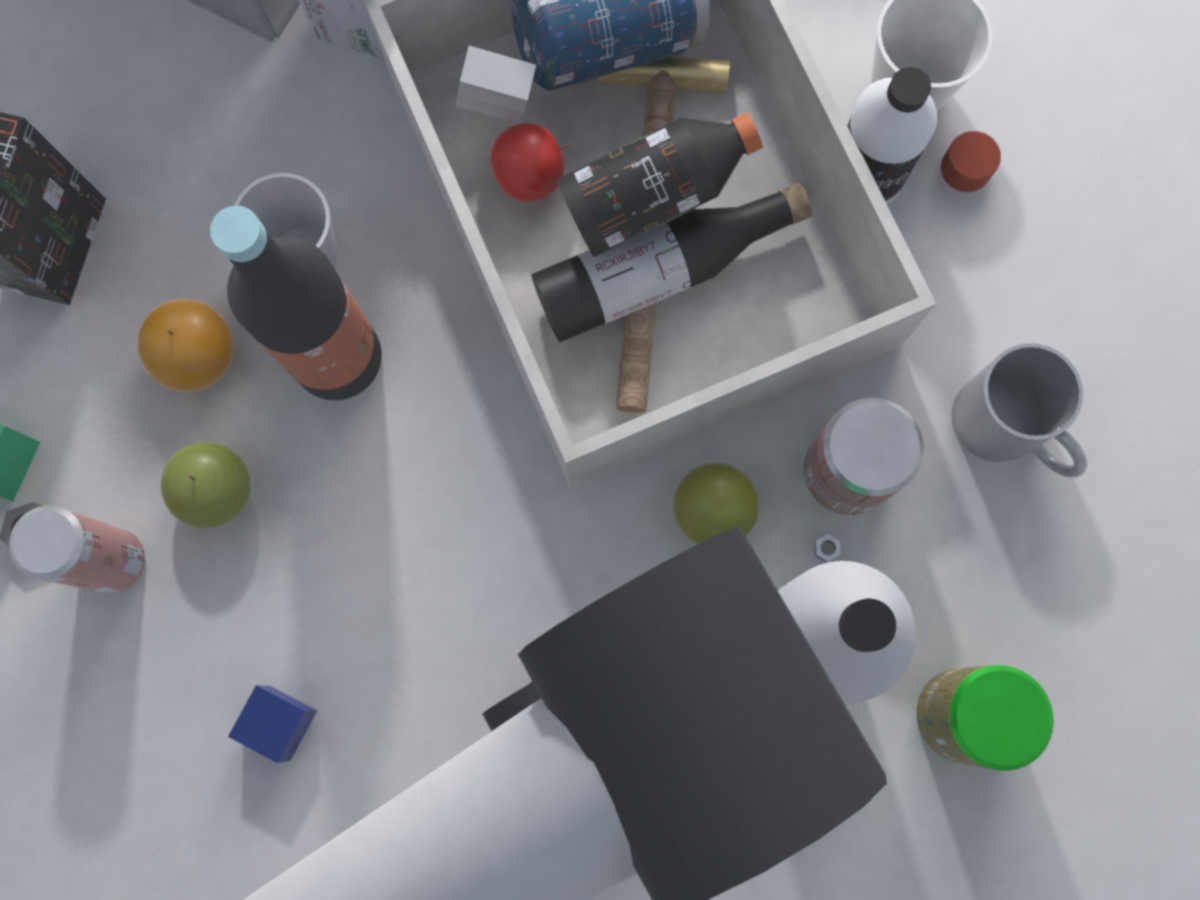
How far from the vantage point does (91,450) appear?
1073mm

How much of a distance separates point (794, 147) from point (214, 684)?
653mm

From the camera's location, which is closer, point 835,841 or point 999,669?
point 999,669

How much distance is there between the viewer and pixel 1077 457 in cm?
98.6

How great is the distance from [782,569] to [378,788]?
36.4 cm

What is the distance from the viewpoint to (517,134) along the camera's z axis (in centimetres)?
105.4

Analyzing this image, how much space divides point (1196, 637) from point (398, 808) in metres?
0.767

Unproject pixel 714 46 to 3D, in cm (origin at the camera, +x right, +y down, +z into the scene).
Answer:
(10.0, -35.2, 113.3)

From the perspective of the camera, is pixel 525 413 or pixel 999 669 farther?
pixel 525 413

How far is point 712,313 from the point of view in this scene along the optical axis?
1.088 metres

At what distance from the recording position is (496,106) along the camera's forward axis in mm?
1042

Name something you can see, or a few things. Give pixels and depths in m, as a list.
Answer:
- cup (933, 42): 1.102 m

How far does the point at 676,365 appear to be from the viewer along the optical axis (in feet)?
3.543

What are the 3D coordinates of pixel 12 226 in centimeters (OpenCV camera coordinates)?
(-44.1, -16.8, 97.7)

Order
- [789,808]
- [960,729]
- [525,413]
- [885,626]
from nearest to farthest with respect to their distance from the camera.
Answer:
[789,808], [885,626], [960,729], [525,413]

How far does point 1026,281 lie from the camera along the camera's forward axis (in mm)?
1095

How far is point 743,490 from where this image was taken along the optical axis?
3.286 ft

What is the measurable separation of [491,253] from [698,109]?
8.63 inches
